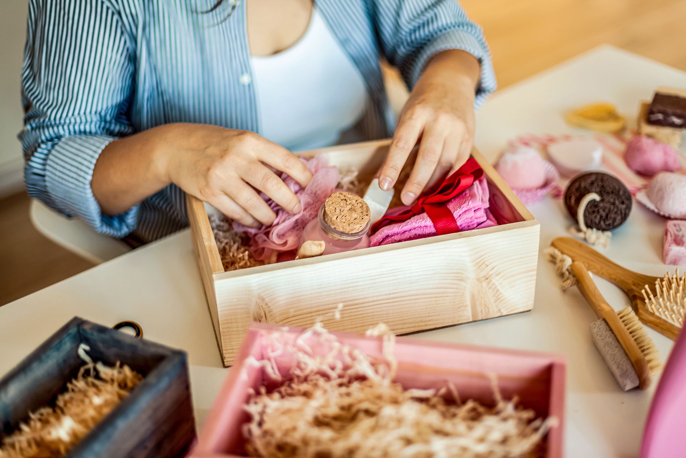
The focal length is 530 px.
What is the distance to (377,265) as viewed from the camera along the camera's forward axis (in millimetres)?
577

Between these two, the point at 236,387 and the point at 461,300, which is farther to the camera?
the point at 461,300

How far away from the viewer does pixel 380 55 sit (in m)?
1.13

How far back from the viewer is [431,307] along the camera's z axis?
63 centimetres

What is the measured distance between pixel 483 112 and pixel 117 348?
2.82 ft

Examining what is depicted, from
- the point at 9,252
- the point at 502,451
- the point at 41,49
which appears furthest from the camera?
the point at 9,252

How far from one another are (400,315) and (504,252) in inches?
5.5

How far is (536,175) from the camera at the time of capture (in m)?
0.84

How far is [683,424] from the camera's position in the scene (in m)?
0.44

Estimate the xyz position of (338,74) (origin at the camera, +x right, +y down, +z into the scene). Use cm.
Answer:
(-1, -30, 103)

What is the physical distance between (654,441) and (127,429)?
43cm

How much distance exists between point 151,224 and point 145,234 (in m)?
0.03

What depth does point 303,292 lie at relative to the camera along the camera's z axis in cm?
58

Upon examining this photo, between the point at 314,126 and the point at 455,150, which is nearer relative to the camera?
the point at 455,150

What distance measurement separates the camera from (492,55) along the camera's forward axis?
2.59 meters

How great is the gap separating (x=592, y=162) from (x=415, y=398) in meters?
0.64

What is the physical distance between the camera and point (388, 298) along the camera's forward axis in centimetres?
60

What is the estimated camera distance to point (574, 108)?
108cm

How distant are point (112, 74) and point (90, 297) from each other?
35cm

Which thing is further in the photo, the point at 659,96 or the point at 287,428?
the point at 659,96

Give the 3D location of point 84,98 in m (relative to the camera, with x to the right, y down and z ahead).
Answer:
(-0.39, -0.20, 0.80)

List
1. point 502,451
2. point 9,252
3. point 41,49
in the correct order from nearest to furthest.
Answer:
point 502,451
point 41,49
point 9,252

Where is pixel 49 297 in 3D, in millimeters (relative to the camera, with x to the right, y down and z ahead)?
(-391, 92, 711)
